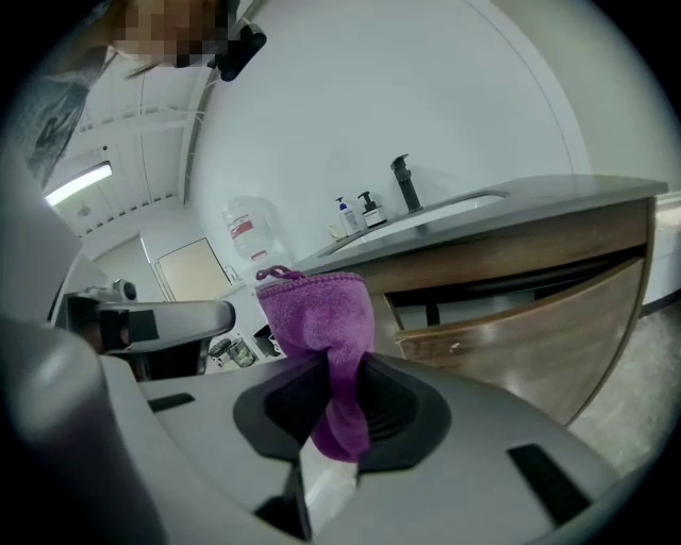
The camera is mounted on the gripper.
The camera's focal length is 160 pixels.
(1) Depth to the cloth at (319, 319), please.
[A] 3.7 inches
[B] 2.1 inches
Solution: A
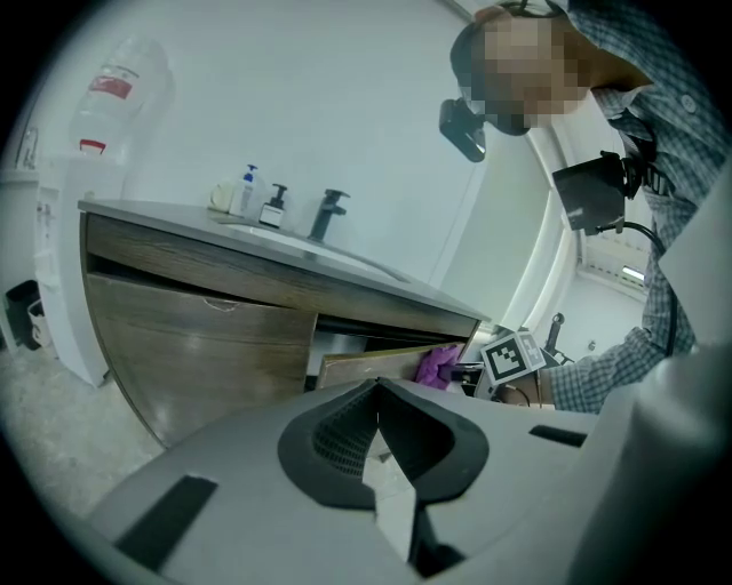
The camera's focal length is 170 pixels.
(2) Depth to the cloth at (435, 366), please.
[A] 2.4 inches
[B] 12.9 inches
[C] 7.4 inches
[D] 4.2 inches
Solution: B
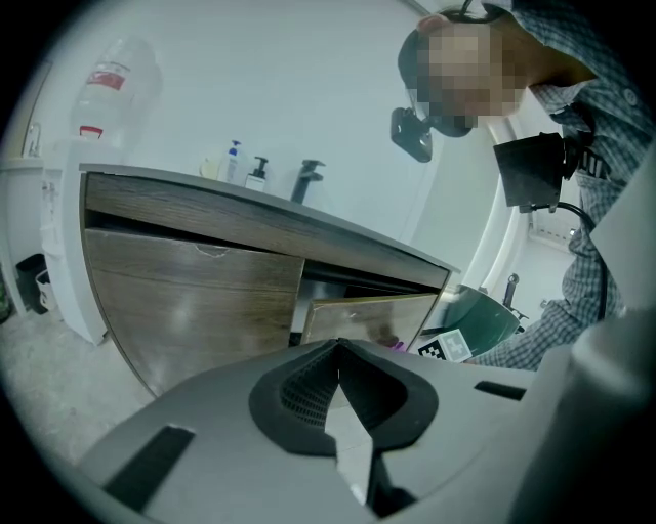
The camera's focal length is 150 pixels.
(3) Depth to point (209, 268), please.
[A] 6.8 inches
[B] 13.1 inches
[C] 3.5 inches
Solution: A
